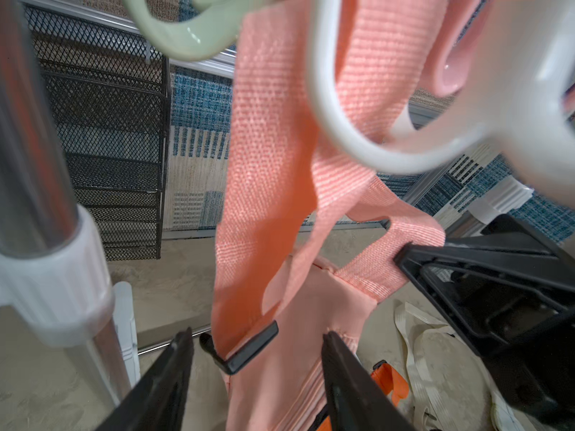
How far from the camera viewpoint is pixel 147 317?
0.414 metres

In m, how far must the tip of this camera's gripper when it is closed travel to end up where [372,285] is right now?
0.106

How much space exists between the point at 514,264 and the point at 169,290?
1.610ft

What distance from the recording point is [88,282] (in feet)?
0.235

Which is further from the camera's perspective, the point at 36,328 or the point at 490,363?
the point at 490,363

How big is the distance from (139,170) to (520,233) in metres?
0.464

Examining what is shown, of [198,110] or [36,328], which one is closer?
[36,328]

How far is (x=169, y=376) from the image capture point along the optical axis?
7.0 cm

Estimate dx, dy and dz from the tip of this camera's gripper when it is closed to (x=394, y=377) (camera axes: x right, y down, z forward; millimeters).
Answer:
(193, 216, 357)

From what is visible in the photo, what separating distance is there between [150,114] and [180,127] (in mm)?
61

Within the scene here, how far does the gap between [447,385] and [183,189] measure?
0.702 m

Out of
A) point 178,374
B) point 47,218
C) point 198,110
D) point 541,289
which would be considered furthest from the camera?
point 198,110

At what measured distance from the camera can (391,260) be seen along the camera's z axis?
16.3 cm

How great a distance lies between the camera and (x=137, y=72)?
0.928 feet

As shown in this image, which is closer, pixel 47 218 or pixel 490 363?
pixel 47 218

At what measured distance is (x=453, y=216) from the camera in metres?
0.787

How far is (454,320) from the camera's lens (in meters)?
0.160

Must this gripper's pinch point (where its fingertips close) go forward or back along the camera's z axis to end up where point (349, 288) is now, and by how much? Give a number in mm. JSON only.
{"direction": "forward", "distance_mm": 83}

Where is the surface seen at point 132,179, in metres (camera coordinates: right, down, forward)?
(-0.273, -0.059, 0.391)

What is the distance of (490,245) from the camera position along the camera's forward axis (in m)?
0.161

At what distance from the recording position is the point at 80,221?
0.064 metres

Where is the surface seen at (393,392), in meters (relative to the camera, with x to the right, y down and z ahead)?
(0.174, 0.278, 0.436)

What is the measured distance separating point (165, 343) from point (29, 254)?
426 millimetres

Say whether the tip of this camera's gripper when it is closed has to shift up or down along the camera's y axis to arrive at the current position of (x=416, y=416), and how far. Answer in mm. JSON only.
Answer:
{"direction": "down", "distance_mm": 316}

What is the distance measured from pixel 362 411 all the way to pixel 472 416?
0.703m

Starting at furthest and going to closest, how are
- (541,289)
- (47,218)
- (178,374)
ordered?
1. (541,289)
2. (178,374)
3. (47,218)

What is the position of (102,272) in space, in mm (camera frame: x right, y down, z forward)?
(-65, 19, 78)
